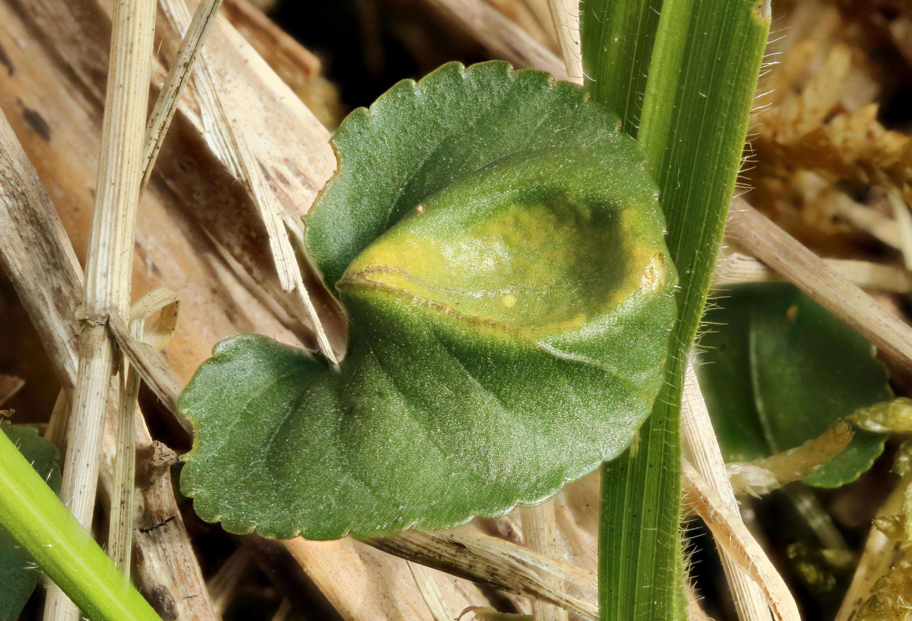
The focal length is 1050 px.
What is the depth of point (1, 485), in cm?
4.1
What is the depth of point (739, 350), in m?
0.068
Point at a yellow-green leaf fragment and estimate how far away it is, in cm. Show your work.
Position in the image: (450, 320)
Edges: (264, 532), (618, 123)
Apparent span = sqrt((618 - 264)^2 + (532 - 123)^2) = 541 px
True span: about 2.4 cm
Depth = focal length * true span / apparent span = 1050 * 2.4 / 541 = 4.7 cm
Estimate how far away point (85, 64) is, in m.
0.062
